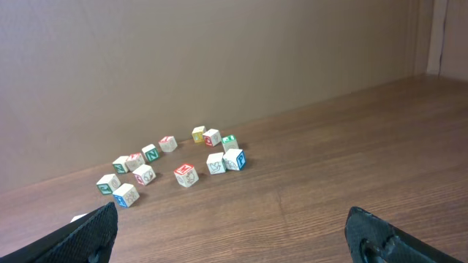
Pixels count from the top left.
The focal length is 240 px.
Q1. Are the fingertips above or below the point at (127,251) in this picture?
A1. Above.

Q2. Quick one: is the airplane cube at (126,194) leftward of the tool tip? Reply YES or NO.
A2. YES.

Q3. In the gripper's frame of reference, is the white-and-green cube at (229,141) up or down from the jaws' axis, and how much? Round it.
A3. 6 inches down.

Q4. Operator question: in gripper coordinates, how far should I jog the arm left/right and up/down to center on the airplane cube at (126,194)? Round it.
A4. 8 inches left, 8 inches down.

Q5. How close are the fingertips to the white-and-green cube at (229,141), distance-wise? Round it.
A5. About 16 inches.

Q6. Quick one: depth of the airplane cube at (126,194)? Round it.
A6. About 17 inches.

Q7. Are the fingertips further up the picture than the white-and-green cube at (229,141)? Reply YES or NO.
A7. NO.

